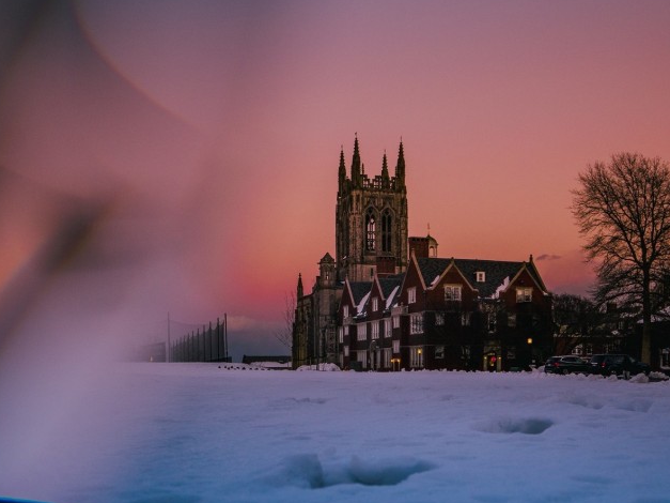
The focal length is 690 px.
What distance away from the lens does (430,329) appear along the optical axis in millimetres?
71285

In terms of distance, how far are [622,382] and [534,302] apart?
43.5 m

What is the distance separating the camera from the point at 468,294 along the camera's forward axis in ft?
236

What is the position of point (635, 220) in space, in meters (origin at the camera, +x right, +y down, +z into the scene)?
(21.51, -2.17, 48.95)

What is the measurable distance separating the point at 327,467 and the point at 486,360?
2651 inches

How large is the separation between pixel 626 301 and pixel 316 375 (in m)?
22.5

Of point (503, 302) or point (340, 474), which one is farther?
point (503, 302)

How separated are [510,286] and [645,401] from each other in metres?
59.2

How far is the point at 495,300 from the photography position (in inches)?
2775

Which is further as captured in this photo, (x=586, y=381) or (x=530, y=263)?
(x=530, y=263)

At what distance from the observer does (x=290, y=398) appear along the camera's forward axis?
17533mm

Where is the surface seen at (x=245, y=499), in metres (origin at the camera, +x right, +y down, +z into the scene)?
(-0.72, 1.99, 5.55)

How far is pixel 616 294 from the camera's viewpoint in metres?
48.3

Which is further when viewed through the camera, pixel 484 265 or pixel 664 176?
pixel 484 265

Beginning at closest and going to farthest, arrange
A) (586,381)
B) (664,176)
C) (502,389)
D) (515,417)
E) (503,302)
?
(515,417) → (502,389) → (586,381) → (664,176) → (503,302)

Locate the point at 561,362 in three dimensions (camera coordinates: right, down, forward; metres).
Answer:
(15.30, 7.47, 46.01)

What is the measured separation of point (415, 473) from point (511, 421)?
4.40 meters

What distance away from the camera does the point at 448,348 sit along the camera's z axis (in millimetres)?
70641

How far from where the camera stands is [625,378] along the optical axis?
34705 mm

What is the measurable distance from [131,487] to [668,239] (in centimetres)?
4936

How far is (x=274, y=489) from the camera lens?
592 cm

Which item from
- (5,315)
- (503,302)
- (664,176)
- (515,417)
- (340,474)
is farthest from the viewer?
(503,302)

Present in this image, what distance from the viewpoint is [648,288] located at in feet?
157
